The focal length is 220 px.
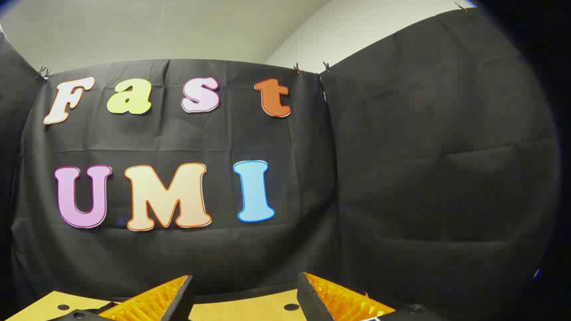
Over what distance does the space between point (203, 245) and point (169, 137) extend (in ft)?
1.754

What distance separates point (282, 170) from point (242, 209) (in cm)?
27.0

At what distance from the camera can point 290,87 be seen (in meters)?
1.174

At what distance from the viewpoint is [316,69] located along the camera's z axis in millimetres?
1286

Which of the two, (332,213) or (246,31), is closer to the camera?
(332,213)

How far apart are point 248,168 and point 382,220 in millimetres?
622

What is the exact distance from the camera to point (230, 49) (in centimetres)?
140.1

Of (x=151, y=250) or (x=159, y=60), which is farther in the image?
(x=159, y=60)

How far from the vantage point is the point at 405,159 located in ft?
2.526

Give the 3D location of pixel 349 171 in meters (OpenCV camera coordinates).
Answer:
(0.302, 0.049, 1.005)

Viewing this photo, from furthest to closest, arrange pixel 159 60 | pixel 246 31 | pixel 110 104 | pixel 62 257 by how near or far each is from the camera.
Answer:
pixel 246 31
pixel 159 60
pixel 110 104
pixel 62 257

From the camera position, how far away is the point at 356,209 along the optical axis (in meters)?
0.944

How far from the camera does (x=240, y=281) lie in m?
0.773

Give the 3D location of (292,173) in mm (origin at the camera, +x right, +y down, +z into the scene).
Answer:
(32, 66, 1002)

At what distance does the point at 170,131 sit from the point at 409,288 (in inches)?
48.93

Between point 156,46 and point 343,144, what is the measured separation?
125.0 cm

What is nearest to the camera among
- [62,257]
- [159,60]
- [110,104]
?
[62,257]

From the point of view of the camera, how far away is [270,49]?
1.563m

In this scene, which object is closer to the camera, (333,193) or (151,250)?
(151,250)

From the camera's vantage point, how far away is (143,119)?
809 millimetres

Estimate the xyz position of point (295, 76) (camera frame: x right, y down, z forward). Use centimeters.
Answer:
(8.2, -57.0, 122.3)

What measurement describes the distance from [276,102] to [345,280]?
1070 mm

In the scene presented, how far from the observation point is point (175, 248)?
27.86 inches
